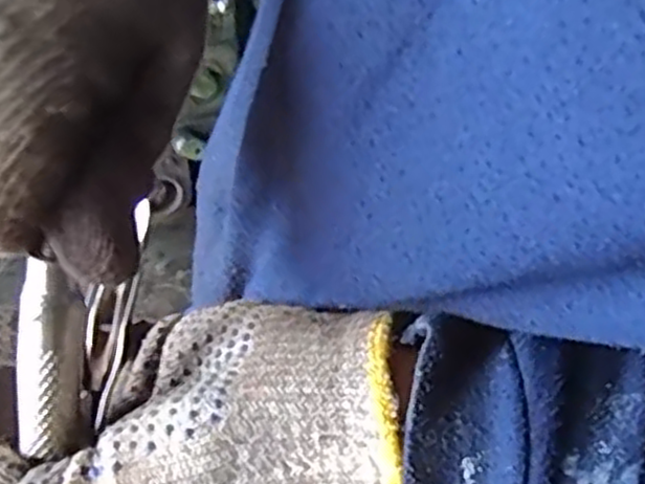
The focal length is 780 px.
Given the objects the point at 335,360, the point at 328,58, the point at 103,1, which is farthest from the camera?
the point at 335,360

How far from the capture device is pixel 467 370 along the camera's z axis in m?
0.213

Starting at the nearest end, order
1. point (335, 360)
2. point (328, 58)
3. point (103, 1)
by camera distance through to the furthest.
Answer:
point (103, 1) → point (328, 58) → point (335, 360)

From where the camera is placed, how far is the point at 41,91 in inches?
6.42

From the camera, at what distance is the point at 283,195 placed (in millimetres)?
227

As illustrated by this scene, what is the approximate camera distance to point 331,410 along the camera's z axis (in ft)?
0.671

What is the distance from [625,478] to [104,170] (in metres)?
0.154

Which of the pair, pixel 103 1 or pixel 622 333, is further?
pixel 622 333

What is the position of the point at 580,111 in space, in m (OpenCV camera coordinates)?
(0.049, -0.025, 0.147)

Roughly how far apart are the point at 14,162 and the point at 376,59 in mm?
82

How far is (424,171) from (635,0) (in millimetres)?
61

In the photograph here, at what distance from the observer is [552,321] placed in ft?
0.659

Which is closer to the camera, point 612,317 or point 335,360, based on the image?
point 612,317

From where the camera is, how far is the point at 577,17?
0.463ft

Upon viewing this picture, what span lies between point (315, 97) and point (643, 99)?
0.271ft

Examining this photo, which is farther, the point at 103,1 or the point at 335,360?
the point at 335,360

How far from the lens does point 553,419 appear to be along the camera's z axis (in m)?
0.202

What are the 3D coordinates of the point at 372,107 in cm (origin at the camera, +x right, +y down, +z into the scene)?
(1.2, -3.2, 18.5)

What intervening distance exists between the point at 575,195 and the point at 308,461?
0.098m

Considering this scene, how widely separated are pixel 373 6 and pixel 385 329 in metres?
0.093

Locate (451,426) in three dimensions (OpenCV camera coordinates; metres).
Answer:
(0.035, 0.050, 0.204)

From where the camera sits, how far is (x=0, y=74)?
0.159m

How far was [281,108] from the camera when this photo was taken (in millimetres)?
209
